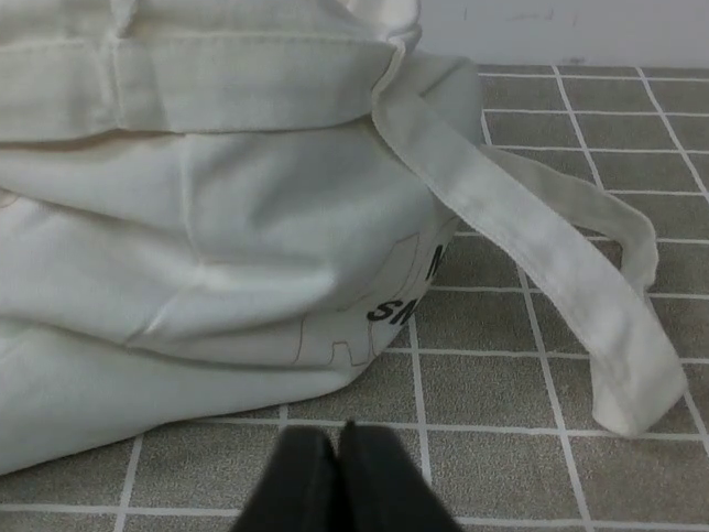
How long would a straight line from the spot at pixel (210,339) to the spot at pixel (661,452) be?
A) 7.8 in
B) 76.1 in
C) 16.7 in
D) 35.7 in
A) 7.8 in
Could you figure out which of the spot at pixel (671,192) and the spot at pixel (661,452) is farther away?
A) the spot at pixel (671,192)
B) the spot at pixel (661,452)
A) the spot at pixel (671,192)
Is the spot at pixel (210,339) more distant from the camera than 20 in?
A) Yes
B) No
B) No
Give me the range from the camera to the spot at pixel (157,324).
A) 11.2 in
B) 93.3 in
C) 22.7 in
D) 46.0 in
A) 11.2 in
What's the range from the camera to the spot at pixel (115,381)?
A) 6.2 in
B) 11.4 in
B) 11.4 in
